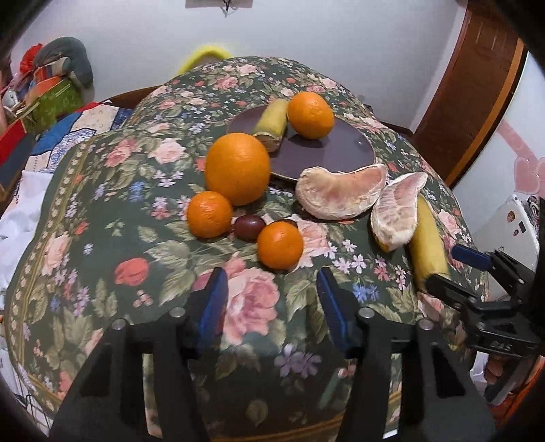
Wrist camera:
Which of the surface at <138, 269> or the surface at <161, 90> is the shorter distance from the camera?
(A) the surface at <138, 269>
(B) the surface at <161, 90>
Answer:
A
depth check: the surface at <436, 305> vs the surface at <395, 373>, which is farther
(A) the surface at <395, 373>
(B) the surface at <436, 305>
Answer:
B
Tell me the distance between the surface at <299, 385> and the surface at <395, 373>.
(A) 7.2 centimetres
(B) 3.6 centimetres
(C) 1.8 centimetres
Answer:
A
